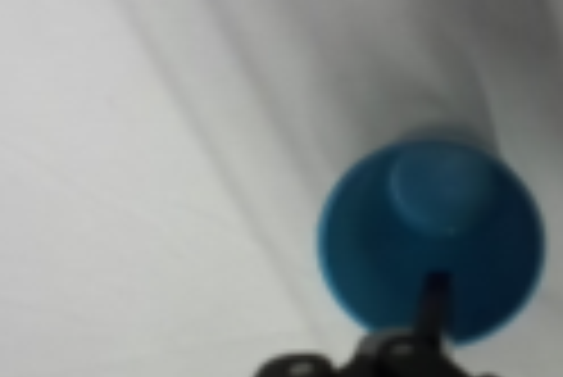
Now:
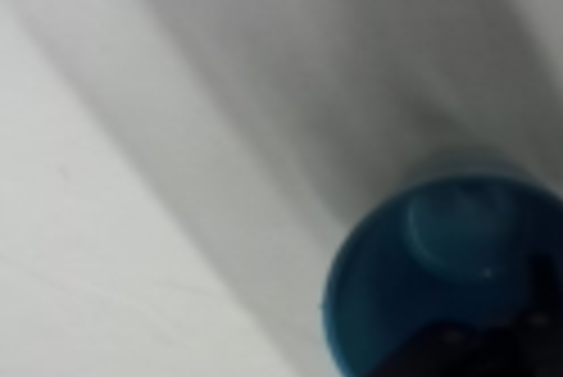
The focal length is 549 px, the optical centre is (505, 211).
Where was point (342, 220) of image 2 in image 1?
[335, 168]
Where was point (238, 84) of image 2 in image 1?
[260, 45]
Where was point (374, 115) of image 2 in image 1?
[372, 85]
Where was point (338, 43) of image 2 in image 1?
[348, 21]
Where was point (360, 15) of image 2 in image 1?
[369, 1]
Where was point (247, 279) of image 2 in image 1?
[249, 210]
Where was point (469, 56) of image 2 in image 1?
[456, 46]
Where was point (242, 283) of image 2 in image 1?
[245, 213]
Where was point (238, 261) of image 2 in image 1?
[243, 194]
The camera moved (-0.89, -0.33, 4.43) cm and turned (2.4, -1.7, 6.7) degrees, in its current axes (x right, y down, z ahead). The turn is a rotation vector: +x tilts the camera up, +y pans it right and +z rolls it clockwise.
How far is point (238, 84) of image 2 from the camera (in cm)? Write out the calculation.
Match in image 1: (260, 45)
Lens distortion: small
Without the rotation = (260, 45) rotated by (-2.4, 1.7, -6.7) degrees = (266, 100)
Shift in x = 266 - 238 = 28 px
Pixels from centre = 266 - 505 = -239 px
Depth = (focal length * move right - pixels from centre * move ahead) / shift = (549 * (-0.89) - (-239) * 4.43) / 28 = (-488.61 - (-1058.77)) / 28 = 570.16 / 28 = 20.4 cm
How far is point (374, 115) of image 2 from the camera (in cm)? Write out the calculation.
Match in image 1: (372, 85)
Lens distortion: small
Without the rotation = (372, 85) rotated by (-2.4, 1.7, -6.7) degrees = (378, 125)
Shift in y = 125 - 115 = 10 px
Pixels from centre = 125 - 211 = -86 px
Depth = (focal length * move down - pixels from centre * move ahead) / shift = (549 * (-0.33) - (-86) * 4.43) / 10 = (-181.17 - (-380.98)) / 10 = 199.81 / 10 = 20.0 cm
